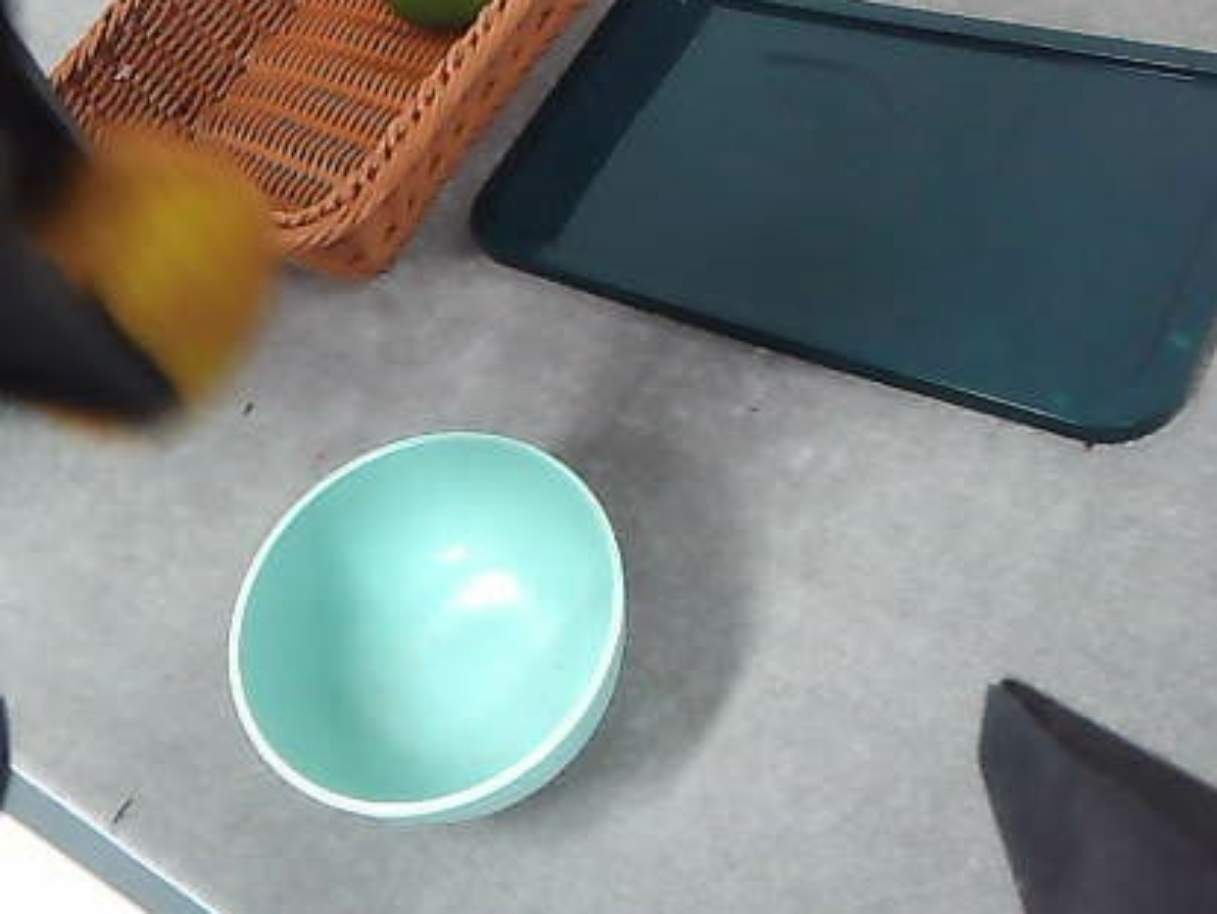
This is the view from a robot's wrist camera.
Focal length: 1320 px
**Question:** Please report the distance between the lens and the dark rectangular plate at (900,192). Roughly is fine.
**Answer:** 48 centimeters

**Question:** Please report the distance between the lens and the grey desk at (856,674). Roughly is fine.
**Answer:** 39 centimeters

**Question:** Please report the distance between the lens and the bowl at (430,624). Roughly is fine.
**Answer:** 44 centimeters

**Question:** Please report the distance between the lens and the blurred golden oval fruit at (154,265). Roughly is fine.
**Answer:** 27 centimeters

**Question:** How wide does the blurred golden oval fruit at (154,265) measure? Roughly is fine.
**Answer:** 5 centimeters

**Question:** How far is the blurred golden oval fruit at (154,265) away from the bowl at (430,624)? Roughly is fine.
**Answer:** 21 centimeters

